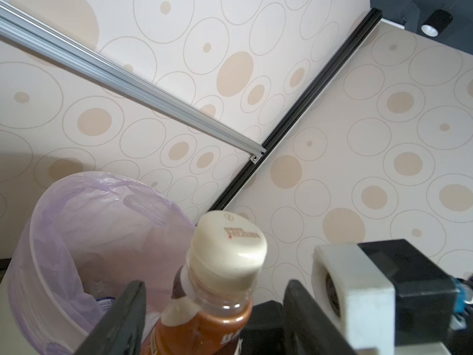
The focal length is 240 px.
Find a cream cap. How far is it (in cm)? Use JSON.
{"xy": [227, 251], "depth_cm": 9.1}
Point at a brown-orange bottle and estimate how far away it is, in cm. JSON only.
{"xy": [193, 341], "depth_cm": 9.7}
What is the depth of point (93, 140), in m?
0.468
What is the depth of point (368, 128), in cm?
68.9
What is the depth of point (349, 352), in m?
0.061
